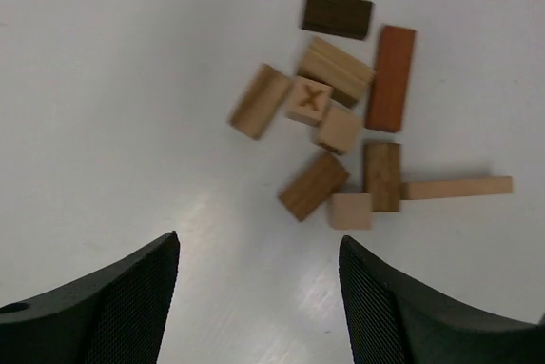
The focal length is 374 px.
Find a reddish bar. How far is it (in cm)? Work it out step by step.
Pixel: (391, 64)
Endpoints: (382, 131), (399, 26)
Span in pixels = sqrt((399 - 382)^2 + (131 - 26)^2) = 106 px
True span ≈ 9.5 cm
Depth = focal length * true span / span in pixels = 374 * 9.5 / 106 = 33.5 cm
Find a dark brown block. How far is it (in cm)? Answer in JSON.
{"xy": [337, 13], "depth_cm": 33.3}
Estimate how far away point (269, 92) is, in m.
0.331
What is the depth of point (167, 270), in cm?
13.6
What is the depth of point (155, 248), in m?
0.125
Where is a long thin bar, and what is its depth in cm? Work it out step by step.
Pixel: (458, 187)
Endpoints: (402, 190), (513, 184)
Span in pixels = sqrt((513 - 402)^2 + (190 - 184)^2) = 111 px
True span ≈ 10.0 cm
Depth = focal length * true span / span in pixels = 374 * 10.0 / 111 = 33.7 cm
